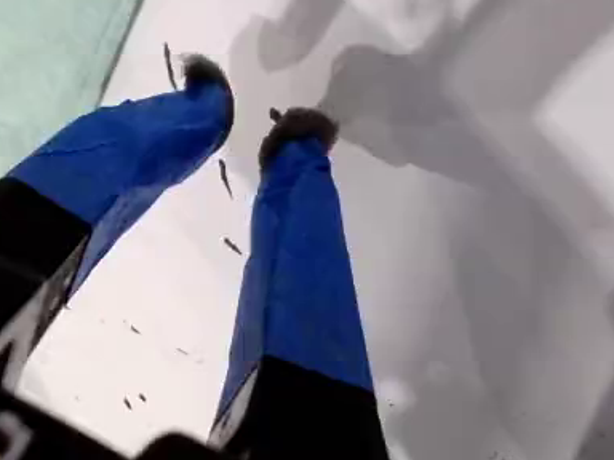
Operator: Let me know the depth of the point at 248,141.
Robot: 18.7 cm
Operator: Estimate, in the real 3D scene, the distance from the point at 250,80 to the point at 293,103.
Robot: 1.3 cm
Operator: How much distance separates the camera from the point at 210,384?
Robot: 22.9 cm
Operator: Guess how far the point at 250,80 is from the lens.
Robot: 18.0 cm
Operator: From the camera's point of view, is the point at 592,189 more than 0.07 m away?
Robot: Yes
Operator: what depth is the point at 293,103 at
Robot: 17.5 cm
